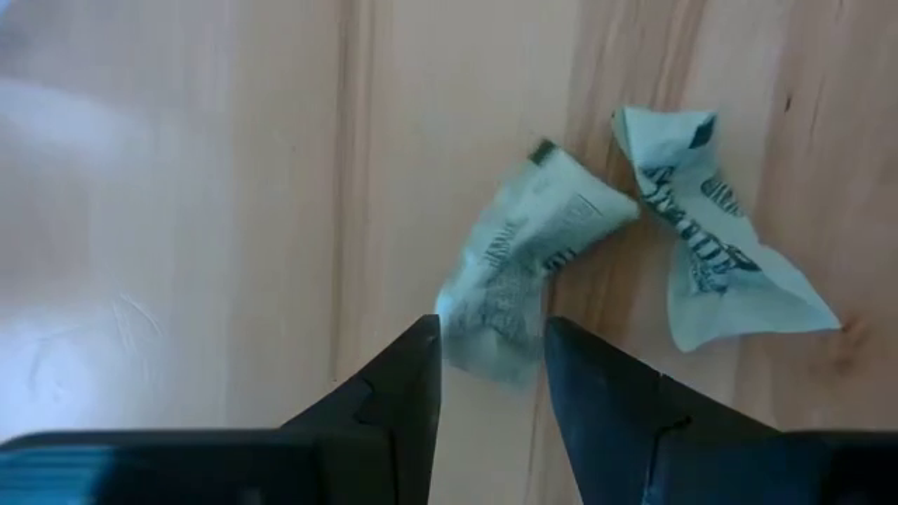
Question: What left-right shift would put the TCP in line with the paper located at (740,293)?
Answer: Right 51 mm

